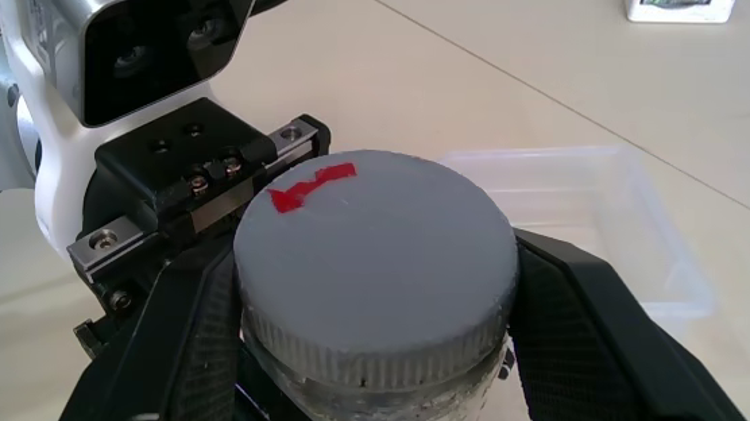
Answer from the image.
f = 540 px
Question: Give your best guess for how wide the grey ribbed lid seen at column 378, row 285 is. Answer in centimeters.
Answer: 4.3 cm

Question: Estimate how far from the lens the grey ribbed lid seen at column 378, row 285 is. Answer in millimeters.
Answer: 81 mm

